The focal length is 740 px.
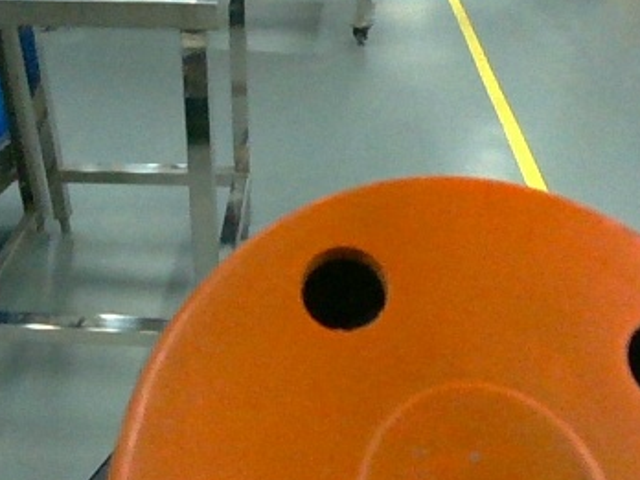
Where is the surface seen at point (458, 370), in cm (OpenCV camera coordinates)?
(1.4, 1.3, 7.5)

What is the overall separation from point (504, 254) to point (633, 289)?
14 millimetres

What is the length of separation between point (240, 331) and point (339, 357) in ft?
0.034

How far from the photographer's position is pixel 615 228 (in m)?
0.083

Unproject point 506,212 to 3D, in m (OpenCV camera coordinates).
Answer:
(0.021, -0.003, 0.083)

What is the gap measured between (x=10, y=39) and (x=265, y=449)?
1.708 metres

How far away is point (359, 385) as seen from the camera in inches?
2.93

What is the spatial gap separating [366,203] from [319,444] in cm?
2.7

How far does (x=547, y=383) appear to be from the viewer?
7.4cm

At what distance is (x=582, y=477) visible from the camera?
0.070 metres

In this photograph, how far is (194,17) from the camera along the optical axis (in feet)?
3.217

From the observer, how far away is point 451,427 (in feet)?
0.236

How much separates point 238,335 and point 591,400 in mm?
35

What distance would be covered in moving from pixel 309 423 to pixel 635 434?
3.1cm

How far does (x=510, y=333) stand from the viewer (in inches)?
3.02

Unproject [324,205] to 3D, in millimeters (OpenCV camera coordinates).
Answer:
(0, -4, 84)

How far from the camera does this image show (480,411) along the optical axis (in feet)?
0.238

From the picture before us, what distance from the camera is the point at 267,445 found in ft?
0.234
